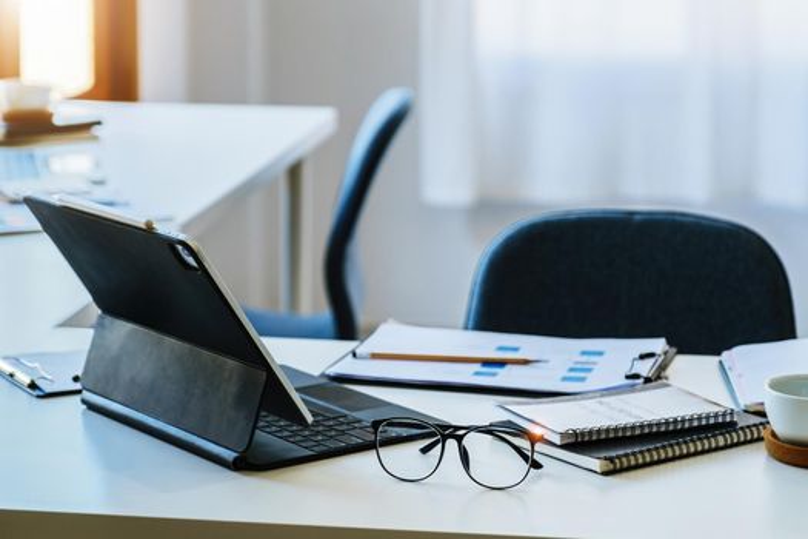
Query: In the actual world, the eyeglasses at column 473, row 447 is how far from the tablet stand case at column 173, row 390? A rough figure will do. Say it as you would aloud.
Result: Twenty-seven centimetres.
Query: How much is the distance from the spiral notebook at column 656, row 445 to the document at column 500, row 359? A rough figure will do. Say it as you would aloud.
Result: Thirty centimetres.
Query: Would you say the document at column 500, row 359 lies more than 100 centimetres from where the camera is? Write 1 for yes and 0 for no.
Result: 1
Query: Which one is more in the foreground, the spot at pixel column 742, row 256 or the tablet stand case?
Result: The tablet stand case.
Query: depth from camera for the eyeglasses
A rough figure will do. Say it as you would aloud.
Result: One hundred eighty centimetres.
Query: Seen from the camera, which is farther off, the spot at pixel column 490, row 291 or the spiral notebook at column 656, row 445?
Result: The spot at pixel column 490, row 291.
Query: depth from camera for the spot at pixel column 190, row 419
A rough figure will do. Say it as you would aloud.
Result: One hundred seventy-nine centimetres.
